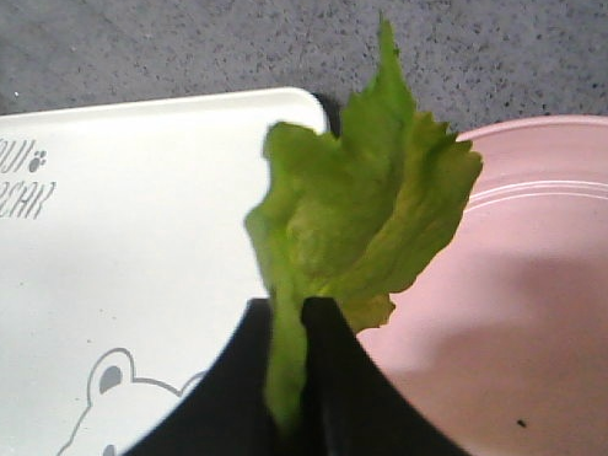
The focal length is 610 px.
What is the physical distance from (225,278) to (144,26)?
0.25 metres

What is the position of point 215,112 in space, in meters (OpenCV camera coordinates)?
(-0.054, -0.070, 0.365)

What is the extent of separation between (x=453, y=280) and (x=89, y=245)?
0.24 metres

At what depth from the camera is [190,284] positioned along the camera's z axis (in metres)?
0.33

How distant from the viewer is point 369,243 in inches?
5.00

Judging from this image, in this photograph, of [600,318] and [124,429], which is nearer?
[600,318]

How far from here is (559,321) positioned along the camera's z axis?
22.0 centimetres

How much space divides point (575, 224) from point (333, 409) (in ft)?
0.58

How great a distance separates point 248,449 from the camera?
0.229 ft

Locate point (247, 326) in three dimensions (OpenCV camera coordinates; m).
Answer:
(-0.009, 0.016, 0.103)

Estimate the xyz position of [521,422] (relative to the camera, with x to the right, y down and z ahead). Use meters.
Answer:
(0.073, 0.065, 0.213)

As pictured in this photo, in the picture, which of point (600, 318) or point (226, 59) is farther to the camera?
point (226, 59)

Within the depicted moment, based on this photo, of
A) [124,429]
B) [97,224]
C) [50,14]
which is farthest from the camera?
[50,14]

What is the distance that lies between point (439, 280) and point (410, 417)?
0.18 metres

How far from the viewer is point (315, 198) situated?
0.11 metres

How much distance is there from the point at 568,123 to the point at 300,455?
180 mm

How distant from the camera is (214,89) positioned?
1.265ft

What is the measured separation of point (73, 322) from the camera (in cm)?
36.7

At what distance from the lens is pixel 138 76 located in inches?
17.32

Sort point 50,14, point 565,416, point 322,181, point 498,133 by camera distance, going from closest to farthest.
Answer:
point 322,181, point 565,416, point 498,133, point 50,14

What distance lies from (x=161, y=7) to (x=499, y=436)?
15.21 inches

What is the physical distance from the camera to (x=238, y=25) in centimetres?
40.0

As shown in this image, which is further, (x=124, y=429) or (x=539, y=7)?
(x=124, y=429)
